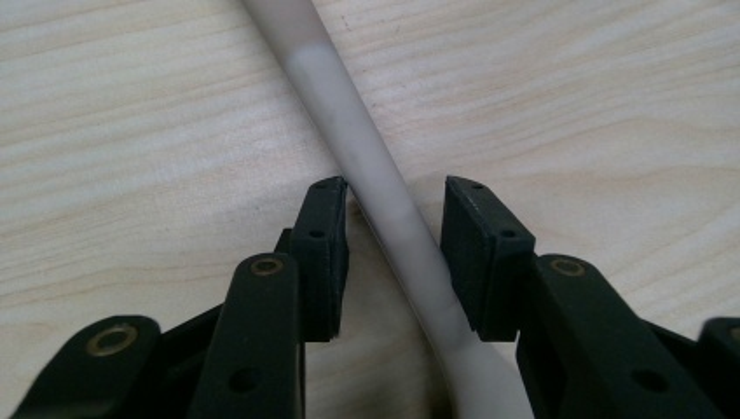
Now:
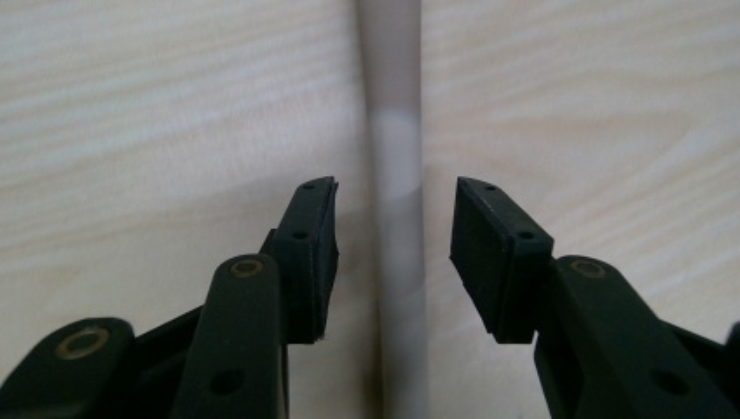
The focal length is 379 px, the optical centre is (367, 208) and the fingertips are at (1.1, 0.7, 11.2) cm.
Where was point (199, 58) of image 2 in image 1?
[196, 104]
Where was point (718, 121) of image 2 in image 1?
out of view
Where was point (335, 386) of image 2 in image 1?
out of view
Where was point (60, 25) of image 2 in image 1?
[61, 70]
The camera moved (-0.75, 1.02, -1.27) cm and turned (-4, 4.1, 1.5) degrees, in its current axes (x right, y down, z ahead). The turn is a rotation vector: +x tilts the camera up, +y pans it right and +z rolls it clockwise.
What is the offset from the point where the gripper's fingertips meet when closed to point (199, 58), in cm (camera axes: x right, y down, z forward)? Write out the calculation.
In image 1: (196, 104)
Lens distortion: small
With the camera's turn undone = (196, 104) rotated by (4, -4.1, -1.5) degrees = (155, 76)
Disparity in x = 155 − 199 = -44 px
Pixels from centre = 155 − 367 = -212 px
Depth = (focal length × move right − pixels from centre × move ahead) ÷ disparity = (379 × (-0.75) − (-212) × (-1.27)) ÷ (-44) = (-284.25 − 269.24) ÷ (-44) = -553.49 ÷ (-44) = 12.6 cm
Right of the camera = (x − centre x) × depth ÷ focal length = (199 − 367) × 12.6 ÷ 379 = -5.6 cm
Down from the camera = (y − centre y) × depth ÷ focal length = (58 − 208) × 12.6 ÷ 379 = -5.0 cm
From the fingertips = (right, down, depth) − fingertips = (-5.6, -5.0, 12.6) − (1.1, 0.7, 11.2) = (-6.7, -5.7, 1.4) cm
Between the fingers? no
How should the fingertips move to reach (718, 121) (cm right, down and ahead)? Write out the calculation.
In image 1: out of view, so can't triangulate
Depth by eye ≈ 13.4 cm
Right of the camera = (x − centre x) × depth ÷ focal length = (718 − 367) × 13.4 ÷ 379 = 12.4 cm
Down from the camera = (y − centre y) × depth ÷ focal length = (121 − 208) × 13.4 ÷ 379 = -3.1 cm
From the fingertips = (right, down, depth) − fingertips = (12.4, -3.1, 13.4) − (1.1, 0.7, 11.2) = (11.3, -3.8, 2.2) cm
Between the fingers? no
